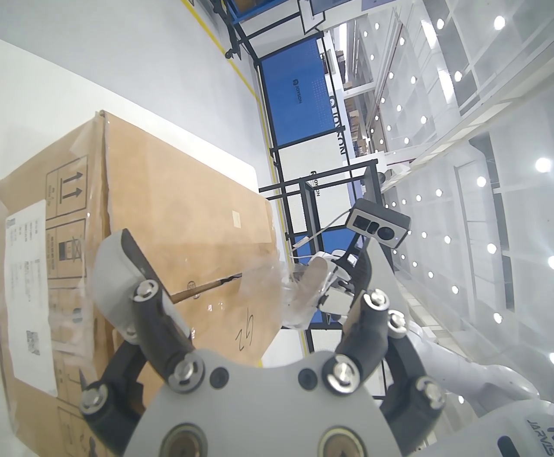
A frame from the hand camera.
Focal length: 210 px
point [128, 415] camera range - 0.06 metres
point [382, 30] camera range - 3.84 metres
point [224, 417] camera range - 0.05 metres
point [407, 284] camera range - 5.07 metres
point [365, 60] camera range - 4.40 metres
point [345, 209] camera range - 3.02 metres
